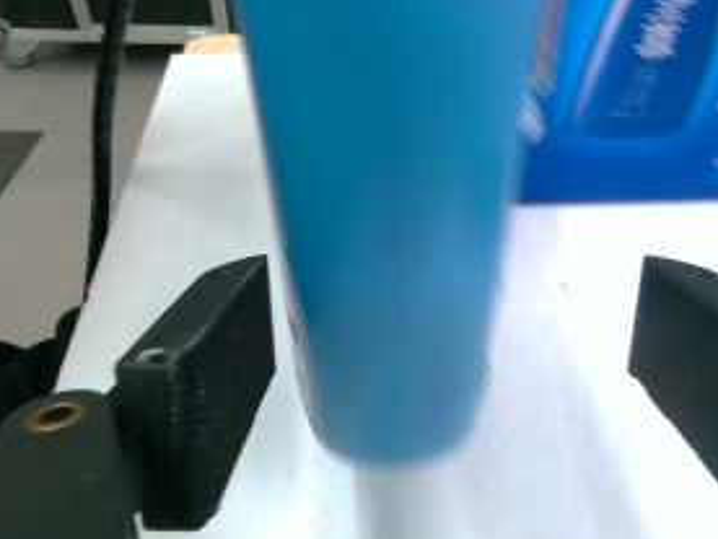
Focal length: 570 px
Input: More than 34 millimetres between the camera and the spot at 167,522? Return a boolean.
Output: True
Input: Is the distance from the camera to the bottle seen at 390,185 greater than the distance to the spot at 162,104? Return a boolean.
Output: False
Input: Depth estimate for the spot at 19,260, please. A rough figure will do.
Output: Around 126 centimetres
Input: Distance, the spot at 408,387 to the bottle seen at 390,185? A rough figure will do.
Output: Around 6 centimetres
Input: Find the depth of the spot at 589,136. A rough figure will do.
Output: Around 28 centimetres
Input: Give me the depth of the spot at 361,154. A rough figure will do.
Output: Around 8 centimetres
